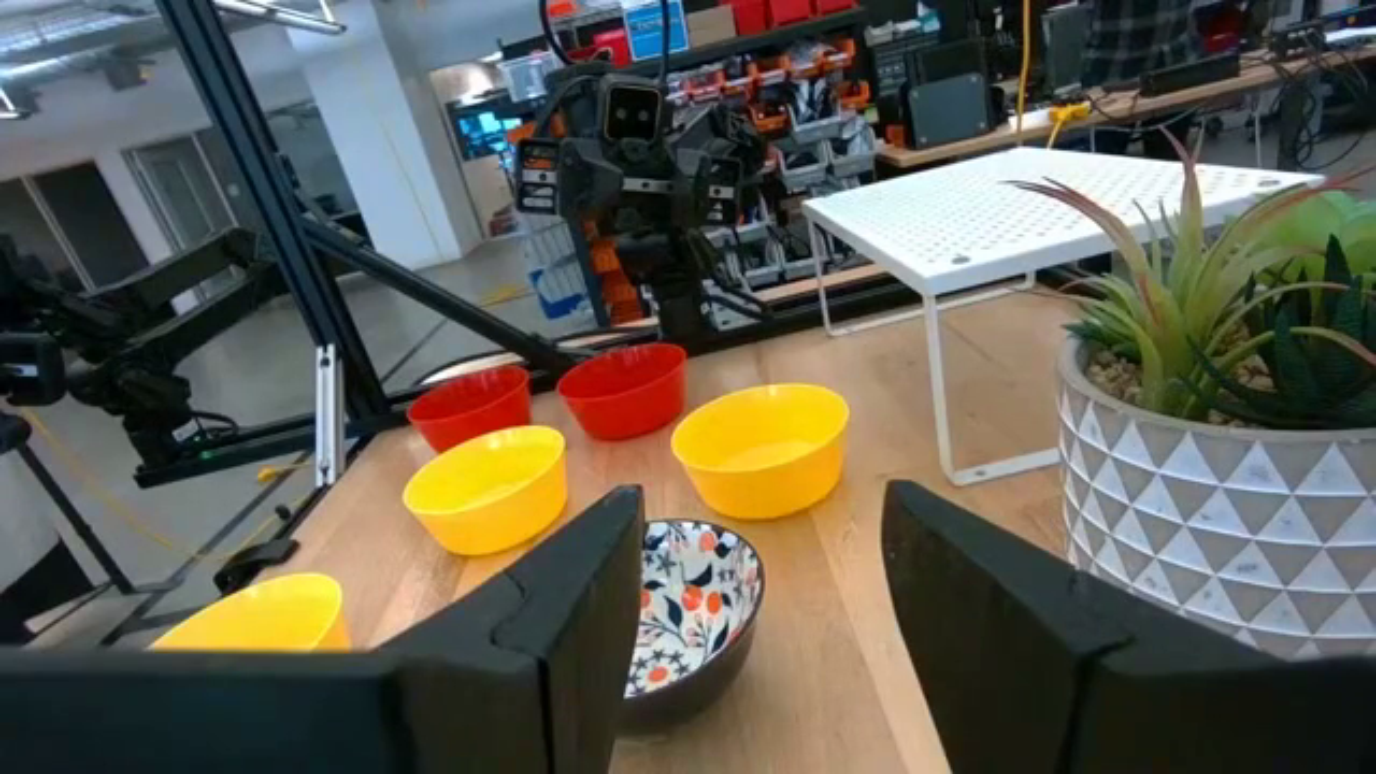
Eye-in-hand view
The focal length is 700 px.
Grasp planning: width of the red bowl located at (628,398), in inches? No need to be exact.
about 4 in

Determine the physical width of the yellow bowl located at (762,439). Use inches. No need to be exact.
about 4 in

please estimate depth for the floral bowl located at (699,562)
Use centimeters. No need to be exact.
about 34 cm

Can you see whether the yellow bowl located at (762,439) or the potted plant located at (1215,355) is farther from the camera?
the yellow bowl

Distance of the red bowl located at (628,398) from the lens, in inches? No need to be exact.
about 23 in

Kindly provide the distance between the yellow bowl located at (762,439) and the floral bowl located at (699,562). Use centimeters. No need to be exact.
about 19 cm

